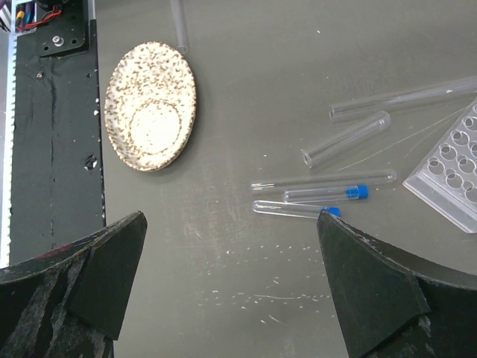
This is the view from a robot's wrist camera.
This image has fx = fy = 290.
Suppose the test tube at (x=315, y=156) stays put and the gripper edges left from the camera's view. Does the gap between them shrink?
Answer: no
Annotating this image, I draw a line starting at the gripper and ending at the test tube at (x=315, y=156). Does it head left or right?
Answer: right
